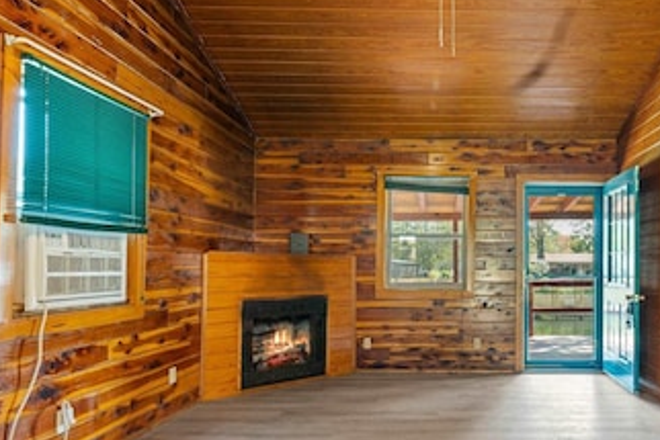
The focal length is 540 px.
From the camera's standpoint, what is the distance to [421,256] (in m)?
5.79

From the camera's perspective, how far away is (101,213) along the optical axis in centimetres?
334

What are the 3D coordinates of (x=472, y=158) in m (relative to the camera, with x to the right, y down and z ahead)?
(1.53, -0.65, 5.49)

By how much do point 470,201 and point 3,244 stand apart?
13.0 ft

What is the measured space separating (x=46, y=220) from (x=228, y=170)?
2.49 m

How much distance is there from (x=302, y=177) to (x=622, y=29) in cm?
338

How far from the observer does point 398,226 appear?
5796mm

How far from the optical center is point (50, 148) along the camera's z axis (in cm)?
300

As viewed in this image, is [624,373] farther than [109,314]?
Yes

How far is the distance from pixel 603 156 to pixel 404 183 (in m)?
2.12

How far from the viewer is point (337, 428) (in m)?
3.59

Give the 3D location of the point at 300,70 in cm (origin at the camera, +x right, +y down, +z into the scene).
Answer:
(-19, -127, 490)

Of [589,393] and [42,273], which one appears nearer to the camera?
[42,273]

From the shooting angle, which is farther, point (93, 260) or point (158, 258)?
point (158, 258)

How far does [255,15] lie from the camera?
14.4 ft

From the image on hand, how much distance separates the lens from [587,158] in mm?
5220

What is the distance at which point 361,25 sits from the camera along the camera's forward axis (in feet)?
14.1

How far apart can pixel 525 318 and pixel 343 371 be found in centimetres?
197

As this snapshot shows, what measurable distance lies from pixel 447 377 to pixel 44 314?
11.4 ft

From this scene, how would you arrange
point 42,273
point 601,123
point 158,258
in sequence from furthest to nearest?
point 601,123 > point 158,258 > point 42,273

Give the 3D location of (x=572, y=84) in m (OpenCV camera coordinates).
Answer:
(2.18, -1.22, 4.50)

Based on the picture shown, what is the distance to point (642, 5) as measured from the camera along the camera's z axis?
11.9ft

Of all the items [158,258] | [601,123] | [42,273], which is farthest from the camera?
[601,123]
